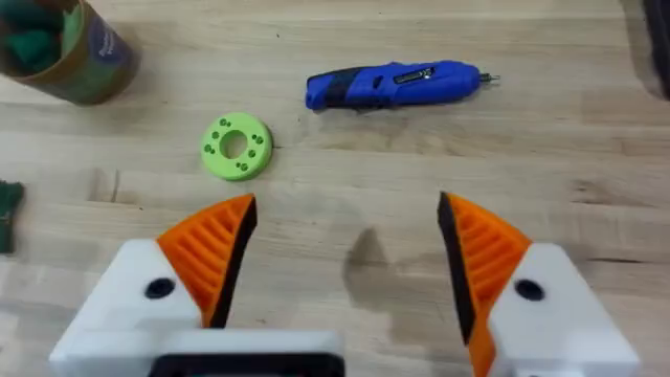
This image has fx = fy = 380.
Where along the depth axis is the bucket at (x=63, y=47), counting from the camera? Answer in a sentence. Its depth is about 48.4 cm.
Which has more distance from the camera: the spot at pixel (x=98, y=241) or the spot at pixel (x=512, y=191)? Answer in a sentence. The more distant is the spot at pixel (x=98, y=241).
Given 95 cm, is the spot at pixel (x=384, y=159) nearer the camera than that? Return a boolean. True
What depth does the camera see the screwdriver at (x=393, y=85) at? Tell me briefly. Close to 44.1 cm.
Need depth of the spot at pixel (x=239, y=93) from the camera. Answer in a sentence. The depth is 51.9 cm.
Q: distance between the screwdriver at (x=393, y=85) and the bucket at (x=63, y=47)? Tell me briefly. Looks like 41.8 cm.
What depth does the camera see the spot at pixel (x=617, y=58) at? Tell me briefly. Somewhere near 44.8 cm.
